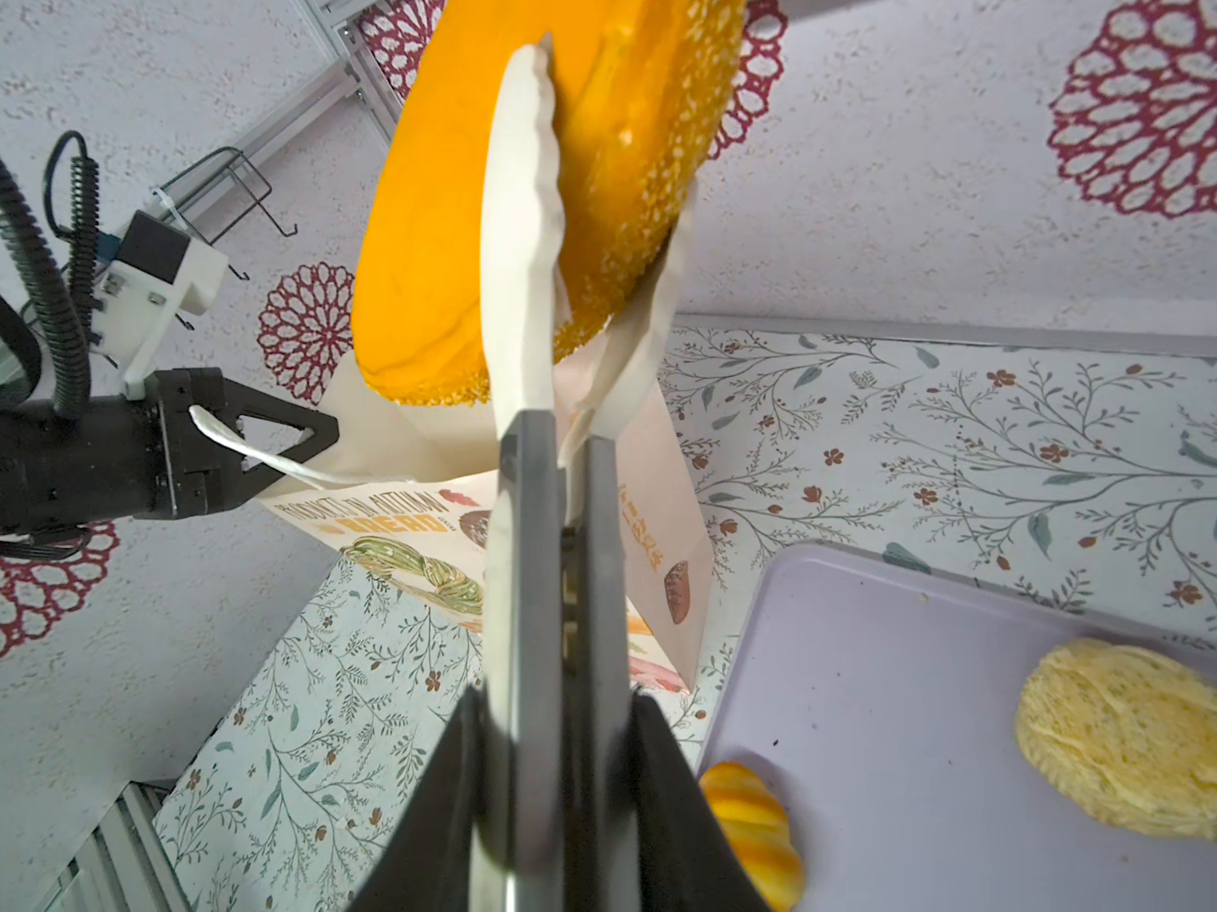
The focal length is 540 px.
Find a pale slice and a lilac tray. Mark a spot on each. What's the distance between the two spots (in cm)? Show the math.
Pale slice: at (1132, 737), depth ≈ 26.0 cm
Lilac tray: at (882, 667), depth ≈ 36.1 cm
Difference across the image ≈ 6.2 cm
Depth difference = 36.1 - 26.0 = 10.1 cm
Straight-line distance = √(difference across the image² + depth difference²) = √(6.2² + 10.1²) = 11.9 cm
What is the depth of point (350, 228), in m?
0.69
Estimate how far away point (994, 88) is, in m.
0.39
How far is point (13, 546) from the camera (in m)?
0.24
